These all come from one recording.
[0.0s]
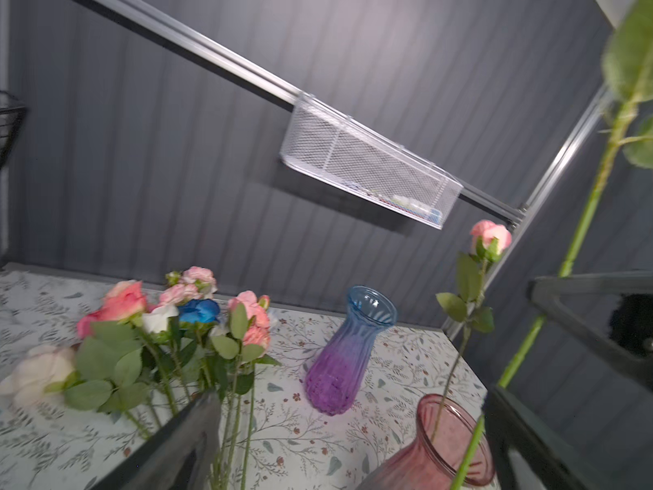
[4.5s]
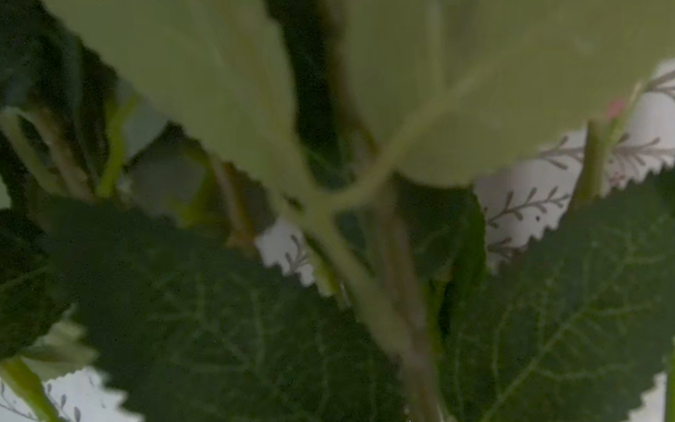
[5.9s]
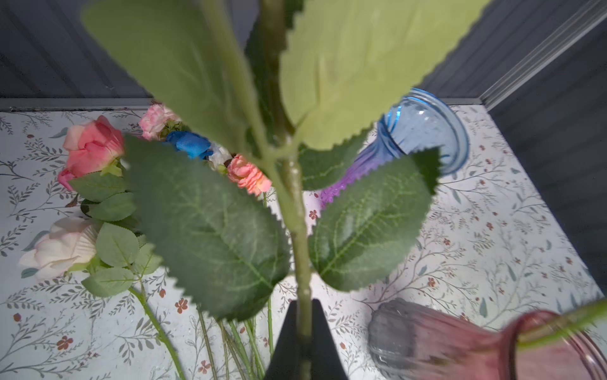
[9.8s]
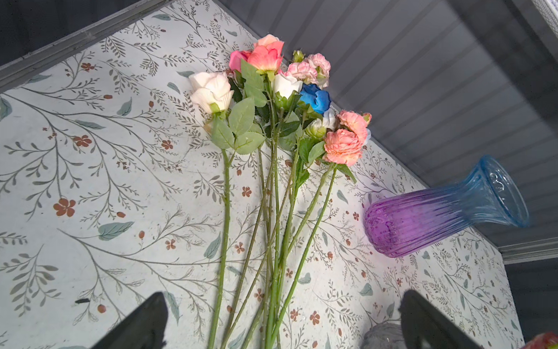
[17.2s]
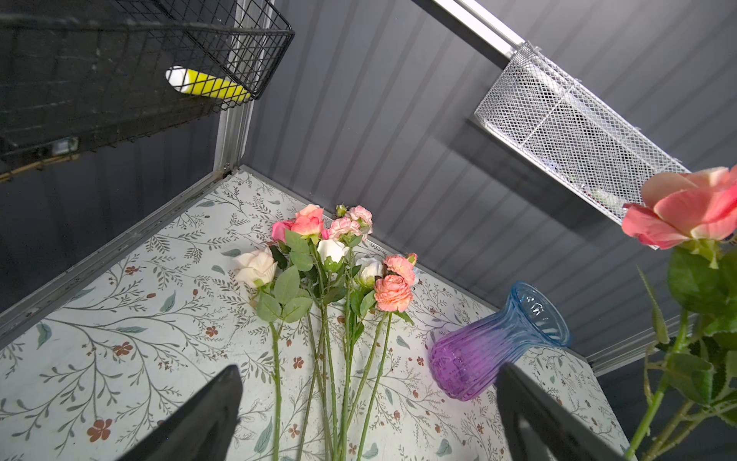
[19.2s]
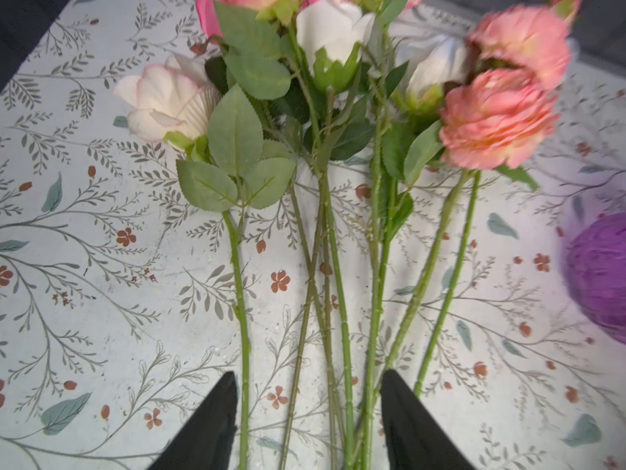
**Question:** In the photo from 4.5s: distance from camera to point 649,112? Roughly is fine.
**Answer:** It's about 92 millimetres away.

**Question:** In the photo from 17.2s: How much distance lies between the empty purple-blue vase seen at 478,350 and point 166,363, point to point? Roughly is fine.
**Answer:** Straight line: 440 millimetres.

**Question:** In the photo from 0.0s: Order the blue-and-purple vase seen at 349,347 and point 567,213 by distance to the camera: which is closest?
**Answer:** The blue-and-purple vase seen at 349,347, it seems.

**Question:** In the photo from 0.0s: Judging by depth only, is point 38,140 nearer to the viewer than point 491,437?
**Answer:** no

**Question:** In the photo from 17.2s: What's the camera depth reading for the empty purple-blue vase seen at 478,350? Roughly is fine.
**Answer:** 419 millimetres from the camera.

